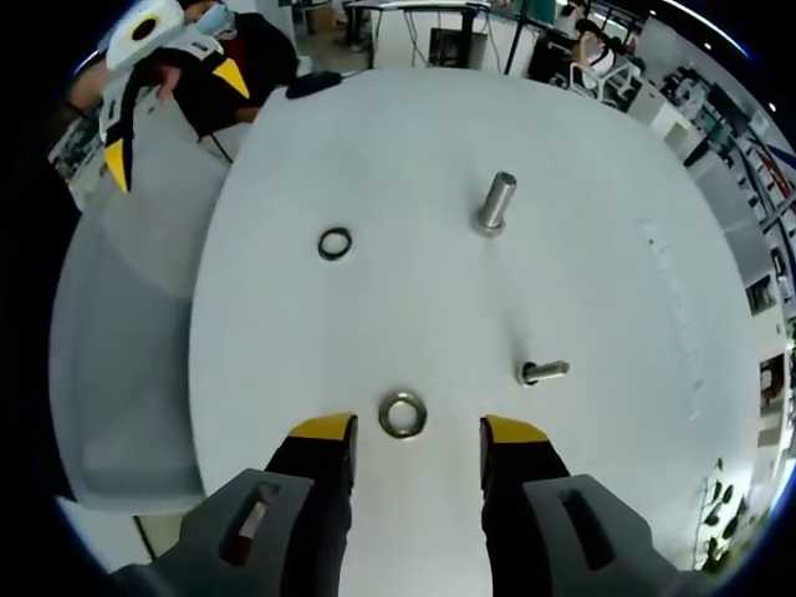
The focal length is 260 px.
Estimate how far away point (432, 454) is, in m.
0.172
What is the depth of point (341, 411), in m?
0.183
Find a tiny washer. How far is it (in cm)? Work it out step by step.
Position in the image: (396, 398)
Opposite edges: (378, 415), (427, 415)
Size in pixels = 427 - 378 = 49 px
Physical size ~ 3.6 cm
Distance from the camera = focal length * physical size / size in pixels = 260 * 3.6 / 49 = 19.1 cm
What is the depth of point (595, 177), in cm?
28.7
